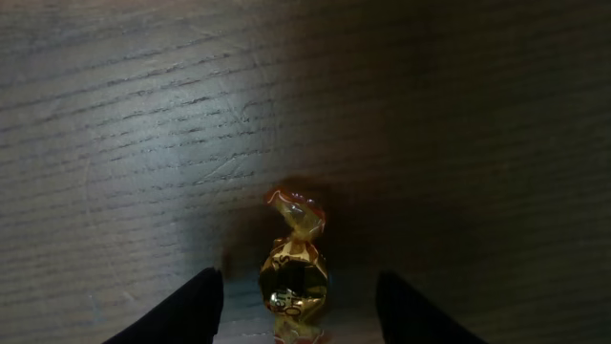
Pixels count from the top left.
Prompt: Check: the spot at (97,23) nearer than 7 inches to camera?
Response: yes

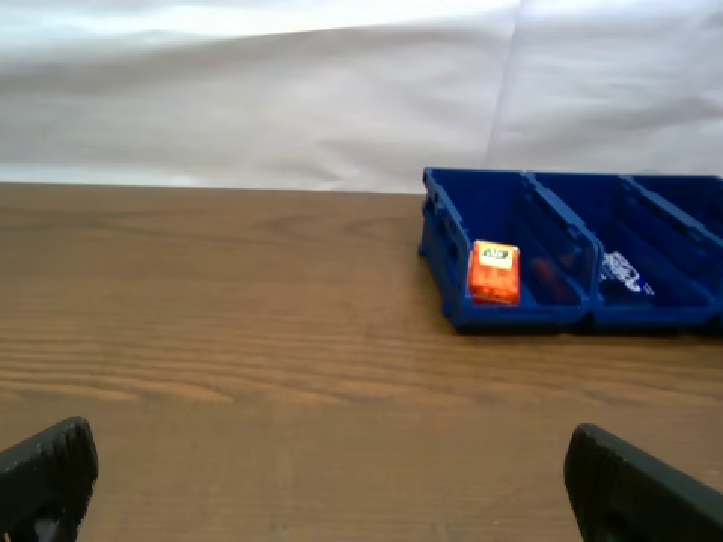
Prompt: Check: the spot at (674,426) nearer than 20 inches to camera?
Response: yes

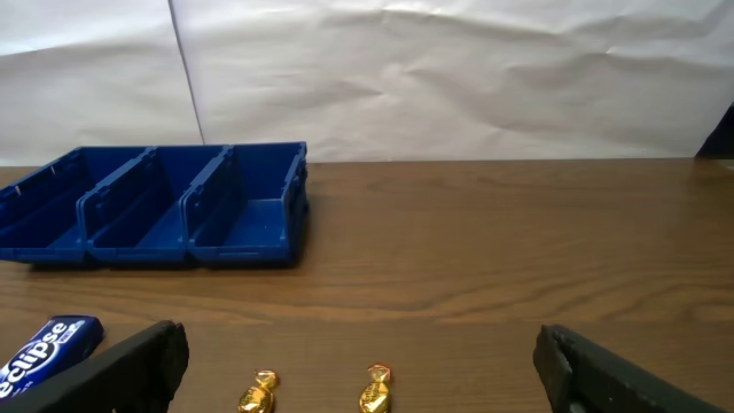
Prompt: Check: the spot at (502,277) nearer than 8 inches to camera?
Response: no

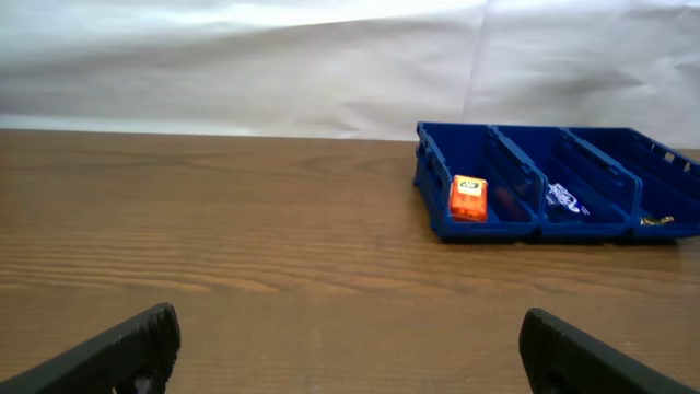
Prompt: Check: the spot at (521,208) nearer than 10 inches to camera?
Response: no

